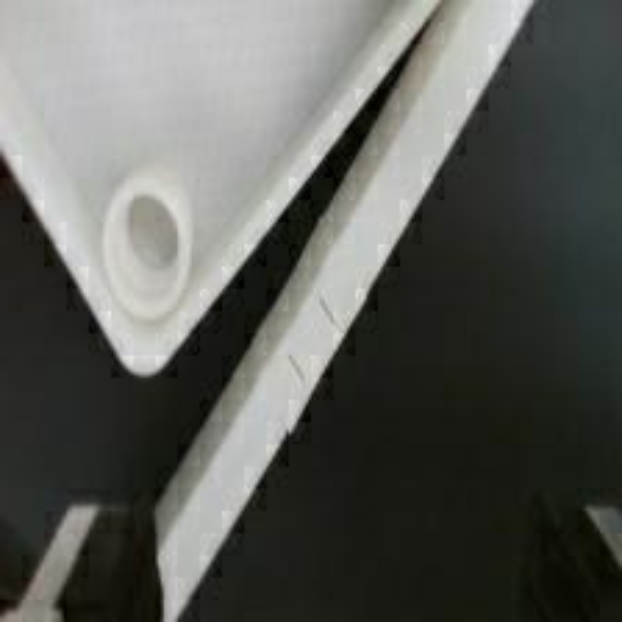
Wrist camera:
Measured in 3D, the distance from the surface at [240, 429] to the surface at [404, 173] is 3.8in.
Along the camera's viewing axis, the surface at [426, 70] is 7.4in out.
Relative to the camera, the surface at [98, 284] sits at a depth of 6.7in.
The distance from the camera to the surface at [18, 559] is 8.5in.
